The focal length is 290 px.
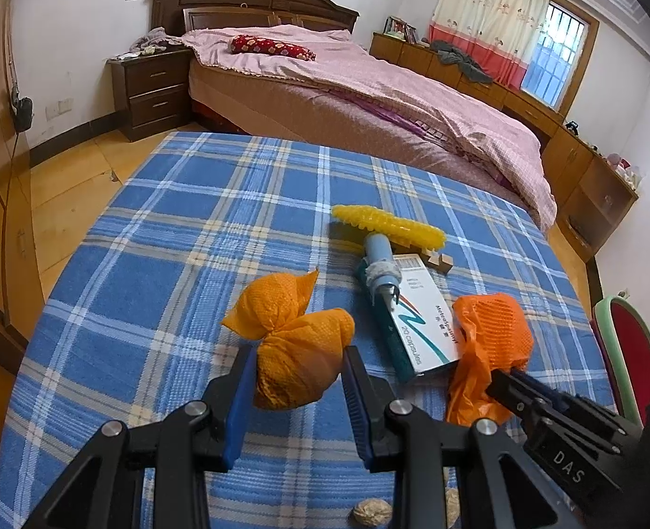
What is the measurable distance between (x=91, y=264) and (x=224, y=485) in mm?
175

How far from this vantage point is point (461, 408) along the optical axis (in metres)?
0.146

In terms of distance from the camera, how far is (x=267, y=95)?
1.063 meters

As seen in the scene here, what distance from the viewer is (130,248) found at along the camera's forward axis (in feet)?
0.593

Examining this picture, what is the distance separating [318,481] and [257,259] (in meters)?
0.149

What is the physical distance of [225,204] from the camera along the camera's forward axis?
9.27 inches

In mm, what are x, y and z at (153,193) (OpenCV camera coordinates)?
(-156, -68, 227)

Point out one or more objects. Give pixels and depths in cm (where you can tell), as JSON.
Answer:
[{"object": "knotted yellow-orange mesh bag", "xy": [291, 344]}, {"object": "yellow spiky roller", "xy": [385, 224], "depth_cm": 20.2}, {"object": "bed", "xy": [353, 80], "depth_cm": 95.5}, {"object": "blue plaid table", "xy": [155, 250], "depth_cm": 18.6}, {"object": "blue tube", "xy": [380, 269], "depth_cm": 17.2}]

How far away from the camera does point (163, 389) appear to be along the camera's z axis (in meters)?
0.127

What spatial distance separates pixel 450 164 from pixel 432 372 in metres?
0.792

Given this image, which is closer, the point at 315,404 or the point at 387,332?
the point at 315,404

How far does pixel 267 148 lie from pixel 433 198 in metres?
0.205

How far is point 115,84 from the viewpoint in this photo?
3.661 ft

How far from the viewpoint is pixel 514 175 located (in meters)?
0.677

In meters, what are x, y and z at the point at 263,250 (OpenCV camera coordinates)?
(-0.045, -0.011, 0.209)

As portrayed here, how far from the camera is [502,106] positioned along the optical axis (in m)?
2.220

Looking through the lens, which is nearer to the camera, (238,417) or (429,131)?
(238,417)

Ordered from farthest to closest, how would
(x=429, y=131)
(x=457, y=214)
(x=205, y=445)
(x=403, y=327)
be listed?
1. (x=429, y=131)
2. (x=457, y=214)
3. (x=403, y=327)
4. (x=205, y=445)
